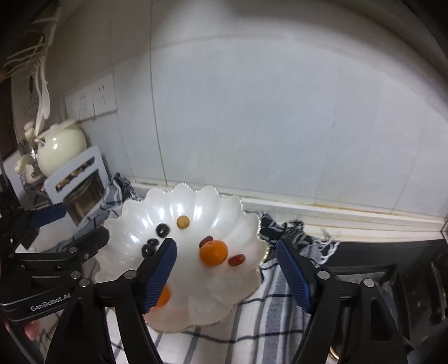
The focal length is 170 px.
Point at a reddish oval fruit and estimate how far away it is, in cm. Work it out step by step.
Pixel: (238, 259)
Endpoints: (228, 263), (245, 256)
Size in pixels = sqrt((245 - 228)^2 + (263 - 256)^2) = 18 px
True size ≈ 3.0 cm
Distance from the camera = focal length * true size / size in pixels = 170 * 3.0 / 18 = 28.3 cm
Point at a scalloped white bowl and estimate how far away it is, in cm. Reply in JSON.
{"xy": [206, 293], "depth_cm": 23.1}
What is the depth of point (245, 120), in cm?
27.8
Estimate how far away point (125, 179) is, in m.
0.410
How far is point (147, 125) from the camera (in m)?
0.318
